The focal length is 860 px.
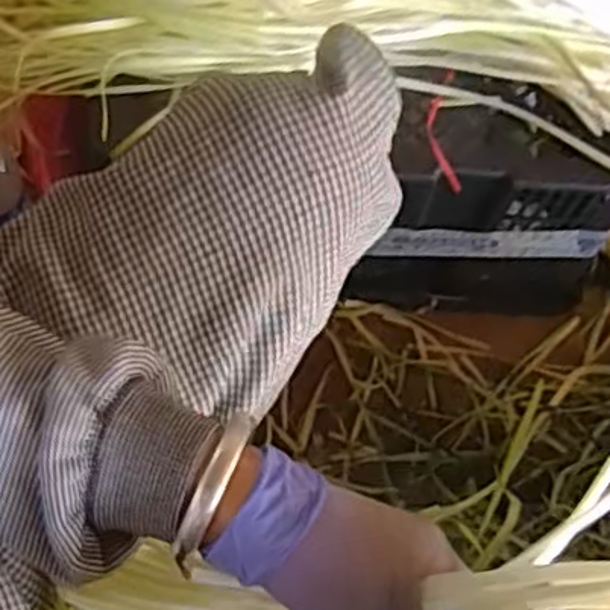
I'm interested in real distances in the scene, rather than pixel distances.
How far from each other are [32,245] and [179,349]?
0.289ft

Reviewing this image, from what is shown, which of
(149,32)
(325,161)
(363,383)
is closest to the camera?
(325,161)

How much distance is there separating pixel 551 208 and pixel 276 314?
0.341 m

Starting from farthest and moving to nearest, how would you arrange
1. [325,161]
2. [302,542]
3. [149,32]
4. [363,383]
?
[363,383] > [149,32] > [325,161] > [302,542]

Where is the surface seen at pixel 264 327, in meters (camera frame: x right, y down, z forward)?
(-0.020, 0.011, 0.423)

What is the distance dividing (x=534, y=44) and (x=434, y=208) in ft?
0.423

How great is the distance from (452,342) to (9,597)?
0.518 meters

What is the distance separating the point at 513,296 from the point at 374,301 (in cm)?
12.5

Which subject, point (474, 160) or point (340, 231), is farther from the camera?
point (474, 160)

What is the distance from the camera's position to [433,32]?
0.665m

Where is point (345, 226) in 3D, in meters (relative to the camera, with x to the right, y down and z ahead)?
(0.017, -0.036, 0.423)

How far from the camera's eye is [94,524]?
1.024 ft

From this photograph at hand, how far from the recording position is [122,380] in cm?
30.5

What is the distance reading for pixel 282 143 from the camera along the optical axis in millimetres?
406

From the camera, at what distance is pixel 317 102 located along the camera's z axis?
0.408 metres

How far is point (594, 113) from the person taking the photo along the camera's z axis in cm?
68.5

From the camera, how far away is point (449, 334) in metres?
0.803

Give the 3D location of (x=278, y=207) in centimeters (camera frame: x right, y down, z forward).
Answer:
(-1.4, -4.4, 40.8)

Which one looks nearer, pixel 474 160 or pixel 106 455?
pixel 106 455

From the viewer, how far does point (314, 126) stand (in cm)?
40.9

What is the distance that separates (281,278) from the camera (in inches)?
16.38

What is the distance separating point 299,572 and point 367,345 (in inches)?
19.85
